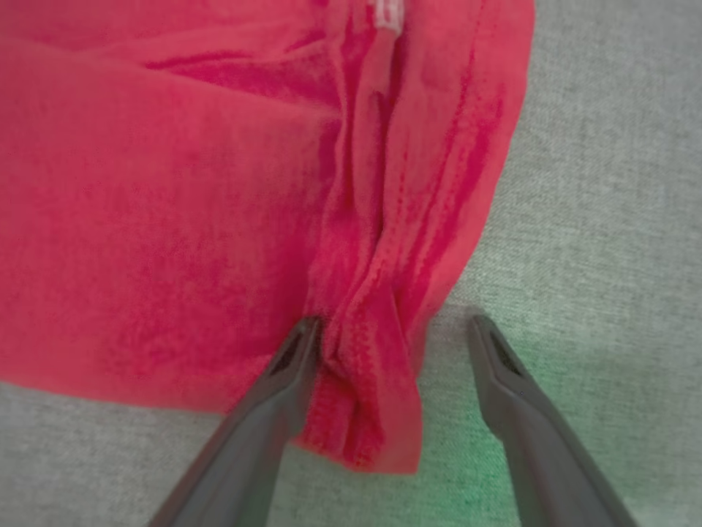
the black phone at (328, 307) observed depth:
not in frame
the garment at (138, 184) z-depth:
97 mm
